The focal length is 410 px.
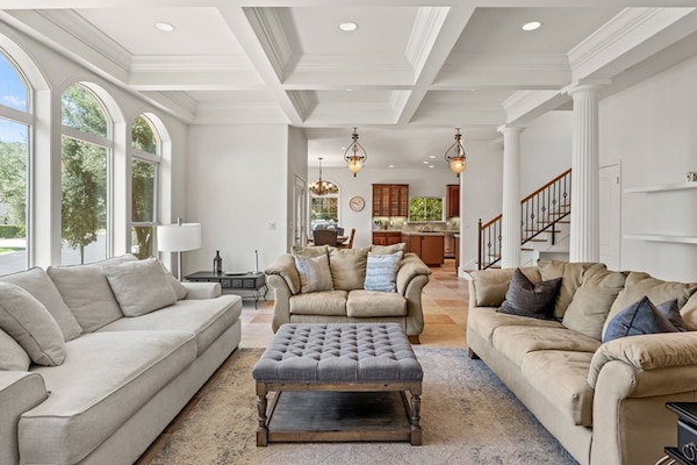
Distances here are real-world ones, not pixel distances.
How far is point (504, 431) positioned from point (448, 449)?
16.7 inches

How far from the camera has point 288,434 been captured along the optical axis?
2275 millimetres

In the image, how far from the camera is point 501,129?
6.29 metres

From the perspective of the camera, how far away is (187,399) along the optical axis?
2707 millimetres

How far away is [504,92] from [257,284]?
4.18 metres

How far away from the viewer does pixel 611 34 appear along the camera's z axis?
357 centimetres

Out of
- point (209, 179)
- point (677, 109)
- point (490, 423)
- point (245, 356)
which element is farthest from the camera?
point (209, 179)

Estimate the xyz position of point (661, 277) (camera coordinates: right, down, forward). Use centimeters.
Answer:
(365, 52, 481)

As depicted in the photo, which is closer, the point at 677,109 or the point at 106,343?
the point at 106,343

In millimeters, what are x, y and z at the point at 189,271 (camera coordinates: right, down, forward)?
(-2387, 586, 6214)

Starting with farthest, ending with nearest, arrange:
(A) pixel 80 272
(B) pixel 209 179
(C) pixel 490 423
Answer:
(B) pixel 209 179 → (A) pixel 80 272 → (C) pixel 490 423

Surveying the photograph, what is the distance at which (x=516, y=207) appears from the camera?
20.4 ft

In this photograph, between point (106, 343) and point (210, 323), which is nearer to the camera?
point (106, 343)

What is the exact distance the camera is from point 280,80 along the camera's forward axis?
4.25 meters

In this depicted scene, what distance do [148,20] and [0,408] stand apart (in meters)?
3.14

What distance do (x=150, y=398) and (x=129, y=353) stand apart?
0.88 feet

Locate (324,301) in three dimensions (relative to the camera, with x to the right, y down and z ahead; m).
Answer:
(-0.24, 0.69, 4.14)

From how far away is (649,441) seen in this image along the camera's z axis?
1740 mm

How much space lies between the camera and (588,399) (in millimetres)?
1898

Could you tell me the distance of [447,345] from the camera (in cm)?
409

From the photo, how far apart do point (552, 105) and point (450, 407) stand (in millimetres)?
4045

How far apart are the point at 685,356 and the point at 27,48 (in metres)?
4.60

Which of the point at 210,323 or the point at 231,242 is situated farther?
the point at 231,242
